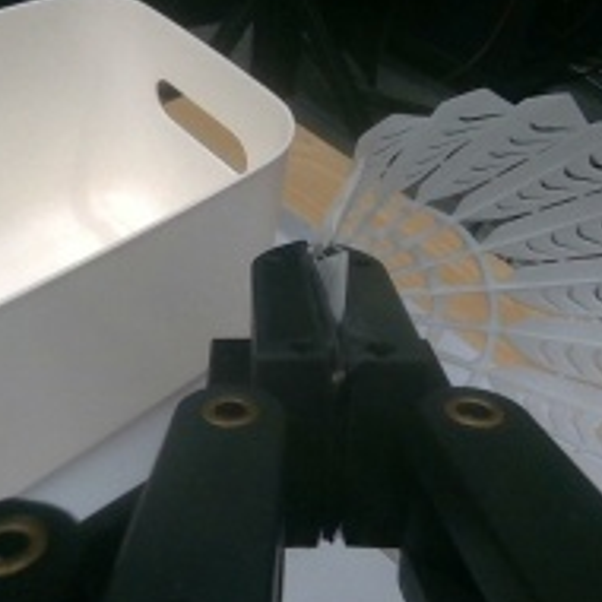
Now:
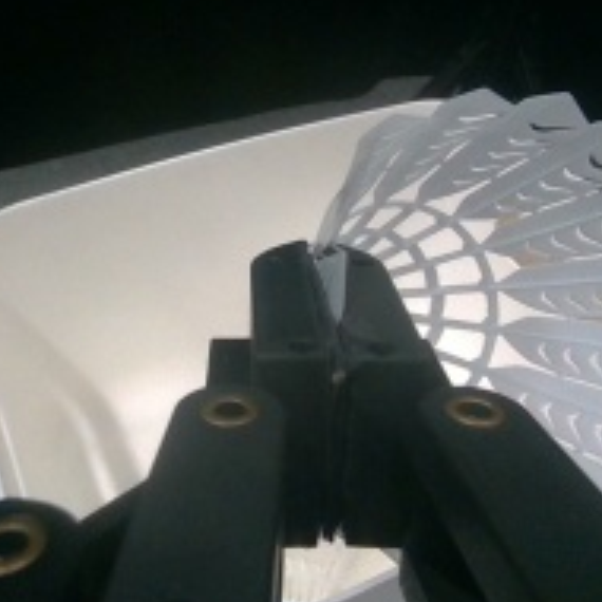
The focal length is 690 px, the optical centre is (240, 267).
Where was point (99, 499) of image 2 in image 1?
out of view
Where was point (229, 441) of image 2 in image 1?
on the gripper
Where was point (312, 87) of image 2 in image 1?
hidden
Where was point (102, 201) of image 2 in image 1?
out of view
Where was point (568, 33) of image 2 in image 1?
out of view
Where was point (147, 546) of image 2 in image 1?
on the gripper
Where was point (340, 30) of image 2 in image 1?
out of view
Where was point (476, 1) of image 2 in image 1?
out of view
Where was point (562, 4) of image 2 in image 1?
out of view
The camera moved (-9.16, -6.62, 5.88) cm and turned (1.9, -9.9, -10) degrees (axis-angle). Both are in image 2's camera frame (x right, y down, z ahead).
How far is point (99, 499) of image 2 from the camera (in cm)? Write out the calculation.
Same point in image 1: out of view, so can't triangulate
Estimated depth ~ 33.1 cm
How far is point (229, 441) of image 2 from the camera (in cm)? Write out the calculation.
Same point in image 1: it moves with the camera, so can't triangulate
Estimated depth ~ 6.8 cm
